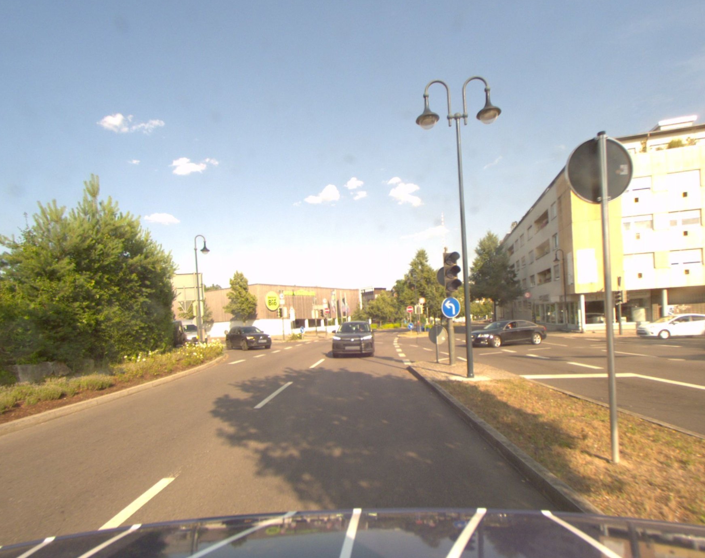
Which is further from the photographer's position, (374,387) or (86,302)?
(86,302)

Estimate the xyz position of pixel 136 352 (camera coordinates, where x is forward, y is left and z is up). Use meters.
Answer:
(16.42, 9.74, -3.36)

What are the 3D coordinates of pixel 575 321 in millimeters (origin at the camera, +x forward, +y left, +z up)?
(29993, -18564, -3601)

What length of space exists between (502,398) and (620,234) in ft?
89.3

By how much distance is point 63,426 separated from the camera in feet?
20.6

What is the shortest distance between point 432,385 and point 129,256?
1464cm

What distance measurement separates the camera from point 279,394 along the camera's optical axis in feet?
27.5

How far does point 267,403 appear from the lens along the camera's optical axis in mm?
7562

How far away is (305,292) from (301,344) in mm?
38183

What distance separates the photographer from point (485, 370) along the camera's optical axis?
1021 cm

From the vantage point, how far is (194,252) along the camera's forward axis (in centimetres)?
2165

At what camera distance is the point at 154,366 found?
1159cm

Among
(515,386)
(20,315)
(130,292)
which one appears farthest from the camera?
(130,292)

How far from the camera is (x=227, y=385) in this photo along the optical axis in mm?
10042

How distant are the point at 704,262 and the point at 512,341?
721 inches

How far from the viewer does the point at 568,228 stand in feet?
97.0

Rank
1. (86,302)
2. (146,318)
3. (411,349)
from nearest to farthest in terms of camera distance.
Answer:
1. (86,302)
2. (146,318)
3. (411,349)

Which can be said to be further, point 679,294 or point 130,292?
point 679,294

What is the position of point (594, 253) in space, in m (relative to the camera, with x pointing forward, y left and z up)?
(27.70, -18.10, 1.76)

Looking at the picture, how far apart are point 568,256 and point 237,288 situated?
42419 mm

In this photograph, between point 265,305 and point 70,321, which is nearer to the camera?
point 70,321

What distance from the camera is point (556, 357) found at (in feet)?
46.1

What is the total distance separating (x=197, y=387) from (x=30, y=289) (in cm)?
633
